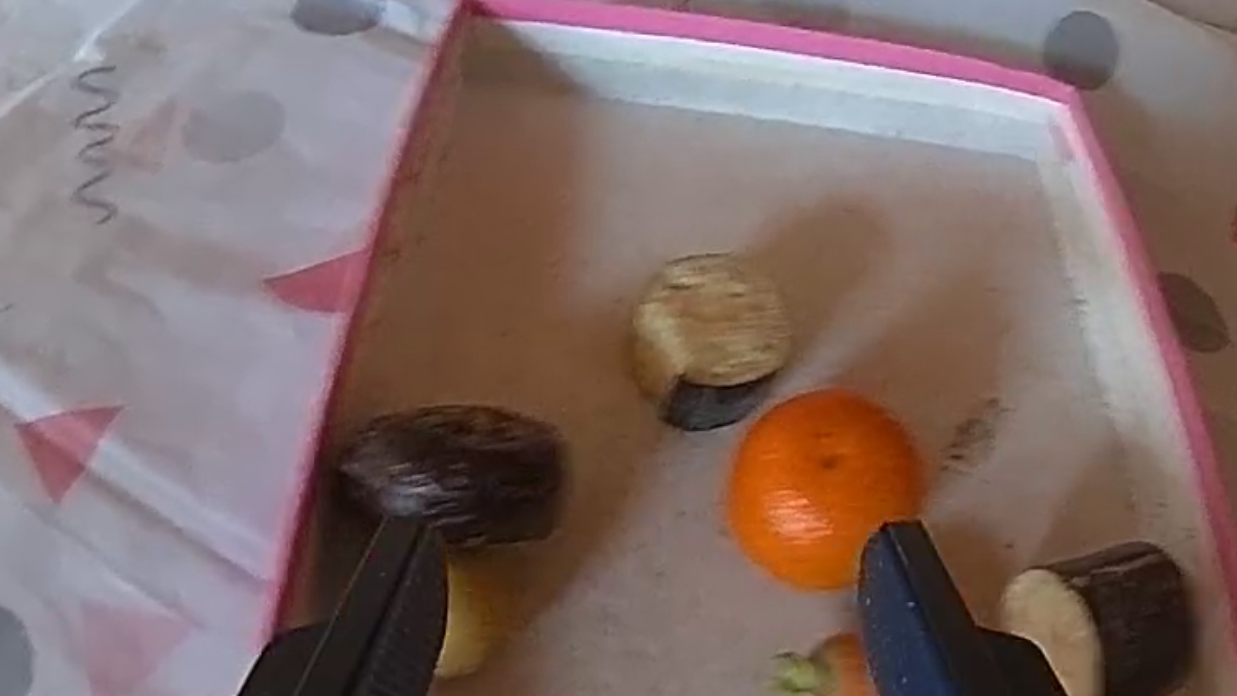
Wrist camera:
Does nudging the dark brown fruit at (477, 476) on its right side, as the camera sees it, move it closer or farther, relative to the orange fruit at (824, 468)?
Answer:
Farther
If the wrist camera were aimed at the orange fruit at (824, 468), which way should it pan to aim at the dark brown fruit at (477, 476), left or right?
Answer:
Left
